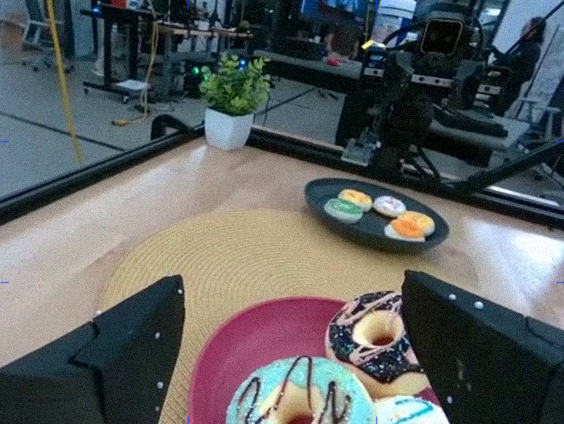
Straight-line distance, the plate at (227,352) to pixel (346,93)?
99 centimetres.
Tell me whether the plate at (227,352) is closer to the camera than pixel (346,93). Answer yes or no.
Yes.
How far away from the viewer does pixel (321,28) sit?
121 centimetres.
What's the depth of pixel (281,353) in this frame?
28 centimetres.
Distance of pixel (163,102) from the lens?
388 centimetres.
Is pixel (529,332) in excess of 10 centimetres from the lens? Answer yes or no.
No.
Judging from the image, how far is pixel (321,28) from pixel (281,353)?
116 centimetres.
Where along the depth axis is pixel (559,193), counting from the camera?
335 centimetres.
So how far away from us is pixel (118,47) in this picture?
392 centimetres.
